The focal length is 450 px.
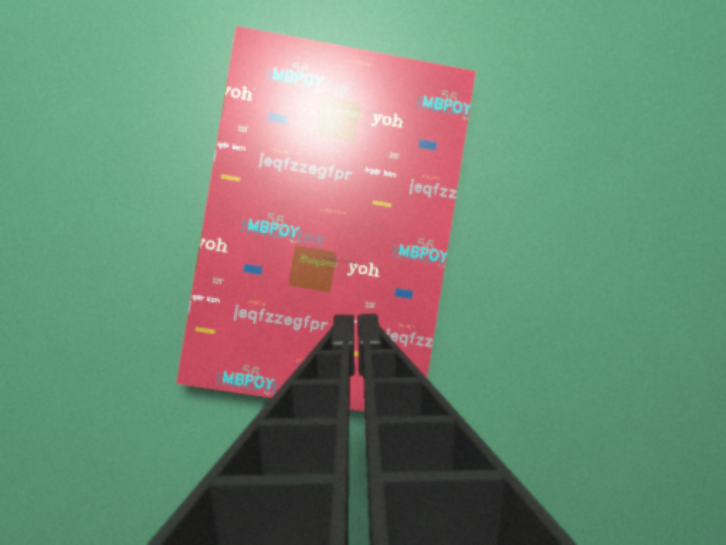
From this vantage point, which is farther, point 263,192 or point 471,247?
point 471,247

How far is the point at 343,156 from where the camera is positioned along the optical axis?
0.813 feet

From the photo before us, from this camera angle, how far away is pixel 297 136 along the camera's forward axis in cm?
24.7

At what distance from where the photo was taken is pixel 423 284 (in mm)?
250

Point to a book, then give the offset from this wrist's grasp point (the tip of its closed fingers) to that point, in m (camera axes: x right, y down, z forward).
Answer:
(322,207), offset (-0.020, -0.055, 0.096)

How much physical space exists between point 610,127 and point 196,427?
307mm

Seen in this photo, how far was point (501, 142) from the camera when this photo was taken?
0.27m

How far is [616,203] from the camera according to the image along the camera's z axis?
0.27 metres

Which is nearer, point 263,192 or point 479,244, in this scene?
point 263,192

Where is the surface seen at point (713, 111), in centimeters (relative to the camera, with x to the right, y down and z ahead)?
(21.8, -10.0, 27.7)

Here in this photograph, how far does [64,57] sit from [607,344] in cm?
36.3

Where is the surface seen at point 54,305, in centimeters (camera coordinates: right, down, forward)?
(-17.7, 1.9, 25.5)

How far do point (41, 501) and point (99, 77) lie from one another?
0.24m

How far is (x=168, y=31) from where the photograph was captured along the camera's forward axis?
260 millimetres

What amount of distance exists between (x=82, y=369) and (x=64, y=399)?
0.02 meters

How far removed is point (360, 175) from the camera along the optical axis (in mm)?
248

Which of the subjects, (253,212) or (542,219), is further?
(542,219)

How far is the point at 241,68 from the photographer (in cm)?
24.5
